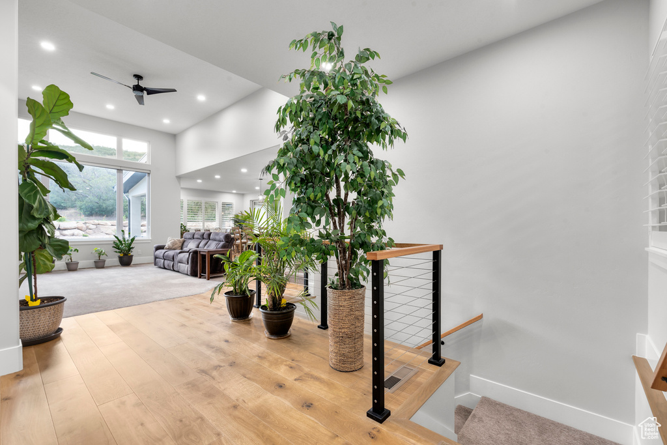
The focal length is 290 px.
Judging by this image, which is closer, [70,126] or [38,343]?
[38,343]

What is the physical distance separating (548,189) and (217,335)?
10.2 feet

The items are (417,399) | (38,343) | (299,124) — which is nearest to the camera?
(417,399)

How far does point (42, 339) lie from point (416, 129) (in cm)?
398

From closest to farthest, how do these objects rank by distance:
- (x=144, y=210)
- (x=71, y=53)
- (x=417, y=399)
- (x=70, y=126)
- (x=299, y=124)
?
(x=417, y=399) < (x=299, y=124) < (x=71, y=53) < (x=70, y=126) < (x=144, y=210)

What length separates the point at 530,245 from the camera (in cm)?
252

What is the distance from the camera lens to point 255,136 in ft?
17.8

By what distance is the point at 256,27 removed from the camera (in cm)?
254

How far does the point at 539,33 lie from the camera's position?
2.51m

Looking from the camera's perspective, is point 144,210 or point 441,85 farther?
point 144,210

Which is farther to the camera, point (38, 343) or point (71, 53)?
point (71, 53)

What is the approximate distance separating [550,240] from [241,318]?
292cm

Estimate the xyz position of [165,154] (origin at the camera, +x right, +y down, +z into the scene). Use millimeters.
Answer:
(-4724, -1926, 8281)

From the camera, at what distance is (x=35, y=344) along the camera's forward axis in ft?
7.97

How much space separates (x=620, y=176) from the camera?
2.16m

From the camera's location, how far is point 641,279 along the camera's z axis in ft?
6.82

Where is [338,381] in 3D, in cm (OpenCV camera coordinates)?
(3, 102, 188)

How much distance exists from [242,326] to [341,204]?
169cm

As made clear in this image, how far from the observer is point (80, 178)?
711 centimetres

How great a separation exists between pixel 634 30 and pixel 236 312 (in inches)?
157

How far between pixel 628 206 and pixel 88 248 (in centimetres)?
961

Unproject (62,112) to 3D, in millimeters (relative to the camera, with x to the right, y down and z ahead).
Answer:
(-2260, -917, 2449)

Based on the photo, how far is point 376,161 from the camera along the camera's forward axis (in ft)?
6.30
